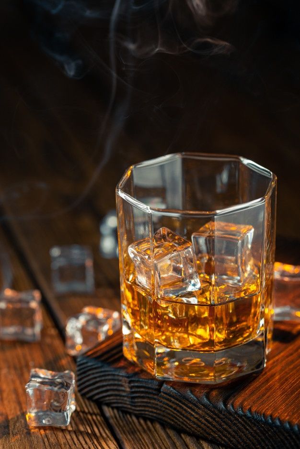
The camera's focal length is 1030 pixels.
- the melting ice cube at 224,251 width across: 3.1 centimeters
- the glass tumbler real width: 7.8 centimeters
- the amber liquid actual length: 7.0 centimeters
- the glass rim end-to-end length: 8.1 centimeters
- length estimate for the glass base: 7.3 centimeters
